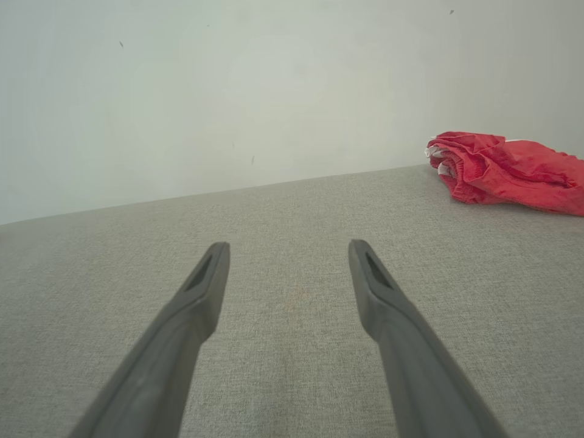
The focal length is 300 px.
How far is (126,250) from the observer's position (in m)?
0.34

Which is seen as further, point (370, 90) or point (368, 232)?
point (370, 90)

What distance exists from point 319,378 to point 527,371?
12.1 cm

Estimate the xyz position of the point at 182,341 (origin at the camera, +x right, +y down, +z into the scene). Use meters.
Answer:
(-0.027, 0.030, 0.071)

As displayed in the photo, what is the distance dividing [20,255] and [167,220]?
0.623 feet

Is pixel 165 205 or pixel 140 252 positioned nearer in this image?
pixel 140 252

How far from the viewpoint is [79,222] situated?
44.7 cm

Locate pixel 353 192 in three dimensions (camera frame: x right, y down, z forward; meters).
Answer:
(0.080, -0.034, 0.387)

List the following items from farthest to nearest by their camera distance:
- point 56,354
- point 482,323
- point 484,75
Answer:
point 484,75 → point 56,354 → point 482,323

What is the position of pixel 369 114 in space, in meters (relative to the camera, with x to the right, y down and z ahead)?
(0.148, -0.199, 0.577)

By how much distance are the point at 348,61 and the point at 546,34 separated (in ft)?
1.11

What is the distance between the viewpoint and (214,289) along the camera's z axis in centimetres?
9.0

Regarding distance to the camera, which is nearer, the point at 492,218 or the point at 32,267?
the point at 492,218

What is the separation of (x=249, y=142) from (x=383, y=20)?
317 millimetres

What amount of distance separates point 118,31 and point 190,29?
0.13 metres

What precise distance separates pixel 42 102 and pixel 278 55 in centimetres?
48.9

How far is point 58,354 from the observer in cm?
22.0

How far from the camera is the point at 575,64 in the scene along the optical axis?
51.0 cm

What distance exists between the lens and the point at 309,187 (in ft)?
1.41

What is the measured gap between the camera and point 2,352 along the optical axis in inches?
9.09

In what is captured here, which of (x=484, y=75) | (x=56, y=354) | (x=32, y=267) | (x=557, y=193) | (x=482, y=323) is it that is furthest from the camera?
(x=484, y=75)

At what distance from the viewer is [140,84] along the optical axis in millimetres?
587

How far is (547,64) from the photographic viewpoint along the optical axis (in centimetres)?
51.5
